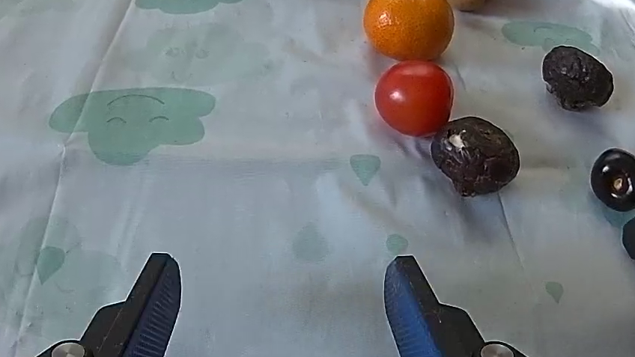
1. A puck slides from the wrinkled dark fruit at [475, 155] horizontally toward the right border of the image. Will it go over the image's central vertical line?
No.
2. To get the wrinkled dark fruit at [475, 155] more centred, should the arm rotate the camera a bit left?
No.
